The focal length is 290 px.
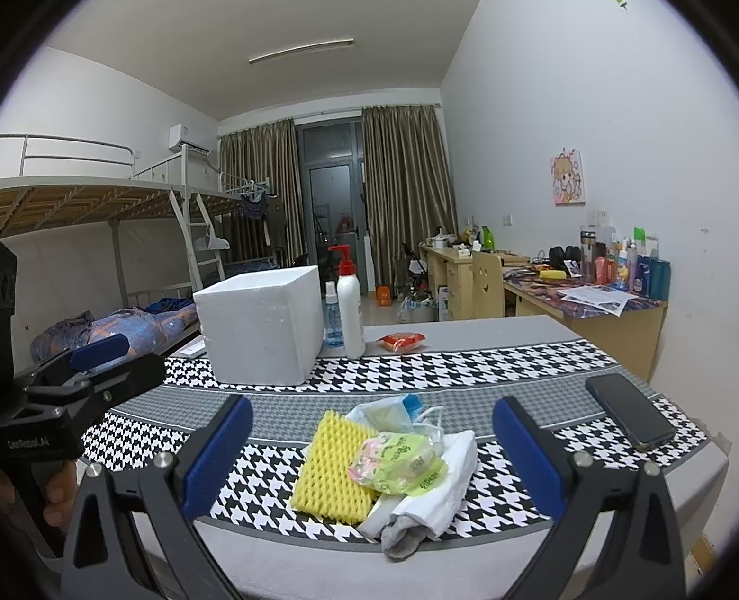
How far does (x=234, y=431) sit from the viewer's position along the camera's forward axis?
89mm

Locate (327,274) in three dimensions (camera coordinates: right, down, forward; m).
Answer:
(-0.617, -0.382, 4.256)

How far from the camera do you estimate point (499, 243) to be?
239.8cm

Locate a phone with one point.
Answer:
(630,411)

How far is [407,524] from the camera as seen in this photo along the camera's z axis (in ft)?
0.508

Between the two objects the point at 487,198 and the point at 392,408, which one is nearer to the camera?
the point at 392,408

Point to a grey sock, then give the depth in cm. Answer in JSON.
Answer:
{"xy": [405, 535], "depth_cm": 15.9}

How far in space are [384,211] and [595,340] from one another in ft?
11.373

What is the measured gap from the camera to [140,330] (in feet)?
3.837

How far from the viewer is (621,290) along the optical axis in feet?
2.598

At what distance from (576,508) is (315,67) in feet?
13.366

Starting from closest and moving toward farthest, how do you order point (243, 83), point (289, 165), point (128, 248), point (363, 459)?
point (363, 459) → point (128, 248) → point (243, 83) → point (289, 165)

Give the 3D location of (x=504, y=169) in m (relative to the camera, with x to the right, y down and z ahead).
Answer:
(1.111, -1.094, 2.048)

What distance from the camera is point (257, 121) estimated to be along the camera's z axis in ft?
11.769

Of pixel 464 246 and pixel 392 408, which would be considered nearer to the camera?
pixel 392 408

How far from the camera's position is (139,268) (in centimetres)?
224.0

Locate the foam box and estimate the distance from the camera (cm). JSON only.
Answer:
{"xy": [262, 325], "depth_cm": 40.5}

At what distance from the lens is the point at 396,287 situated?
150.26 inches

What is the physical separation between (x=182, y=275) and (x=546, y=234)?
3.665 meters

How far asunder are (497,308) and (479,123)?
223.1 centimetres
